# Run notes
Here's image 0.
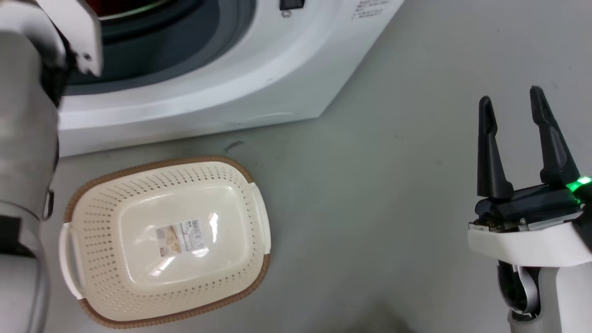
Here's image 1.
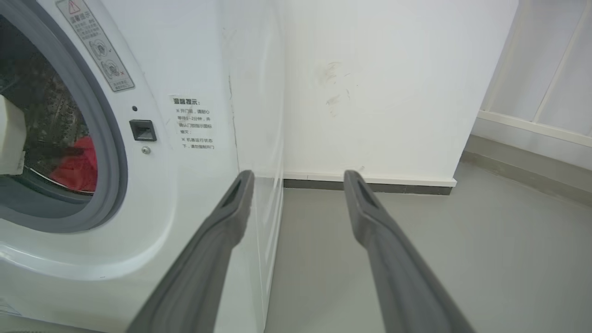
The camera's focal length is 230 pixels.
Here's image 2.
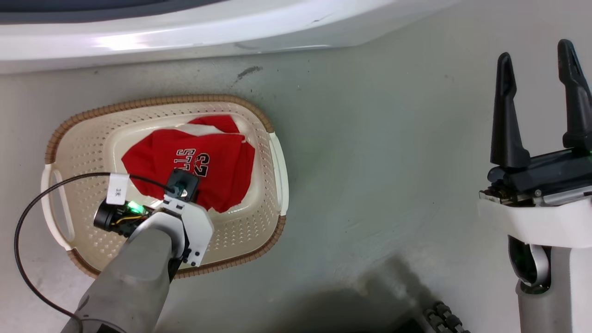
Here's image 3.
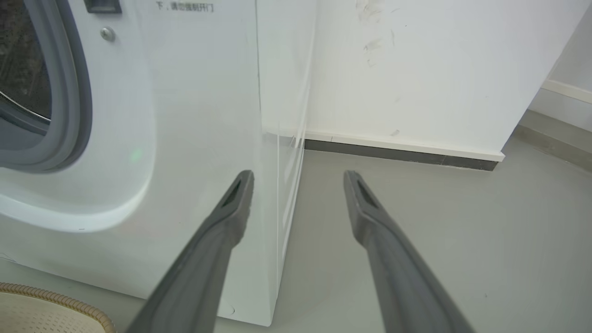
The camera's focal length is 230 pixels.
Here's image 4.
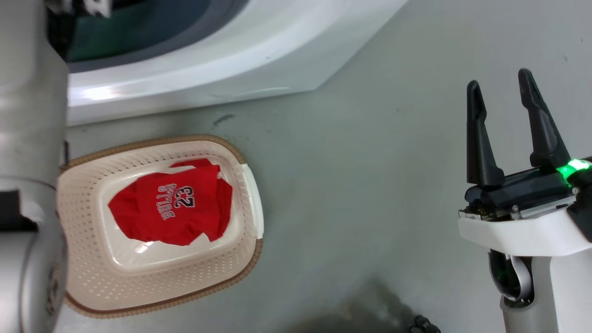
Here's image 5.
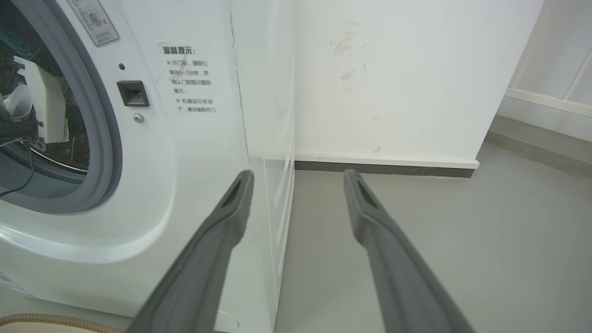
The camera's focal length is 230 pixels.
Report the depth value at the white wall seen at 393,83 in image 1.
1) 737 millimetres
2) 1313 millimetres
1)

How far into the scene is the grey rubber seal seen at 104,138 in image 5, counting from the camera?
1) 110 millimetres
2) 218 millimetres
2)

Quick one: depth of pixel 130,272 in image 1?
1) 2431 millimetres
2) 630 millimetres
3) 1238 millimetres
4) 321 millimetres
4)

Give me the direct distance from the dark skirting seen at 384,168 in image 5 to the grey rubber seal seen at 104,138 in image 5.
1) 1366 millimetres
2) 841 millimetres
2)

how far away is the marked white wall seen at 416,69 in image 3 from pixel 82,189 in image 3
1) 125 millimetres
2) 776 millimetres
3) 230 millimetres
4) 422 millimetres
2)

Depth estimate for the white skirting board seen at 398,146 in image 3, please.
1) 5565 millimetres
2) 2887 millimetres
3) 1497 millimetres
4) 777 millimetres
4)

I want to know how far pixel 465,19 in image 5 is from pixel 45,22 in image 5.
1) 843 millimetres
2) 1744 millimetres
1)

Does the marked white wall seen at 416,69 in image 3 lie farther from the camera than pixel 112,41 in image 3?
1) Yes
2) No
1)

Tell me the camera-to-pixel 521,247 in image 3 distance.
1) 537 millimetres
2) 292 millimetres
1)

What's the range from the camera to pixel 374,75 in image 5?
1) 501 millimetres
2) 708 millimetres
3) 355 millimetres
2)

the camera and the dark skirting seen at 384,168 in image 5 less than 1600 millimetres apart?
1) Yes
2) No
1)

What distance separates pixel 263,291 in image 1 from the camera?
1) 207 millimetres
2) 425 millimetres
2)

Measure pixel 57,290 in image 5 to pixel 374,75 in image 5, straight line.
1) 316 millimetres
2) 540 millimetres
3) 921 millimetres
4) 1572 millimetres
3)

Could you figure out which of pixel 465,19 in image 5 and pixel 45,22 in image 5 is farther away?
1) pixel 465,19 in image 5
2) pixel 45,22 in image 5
1)

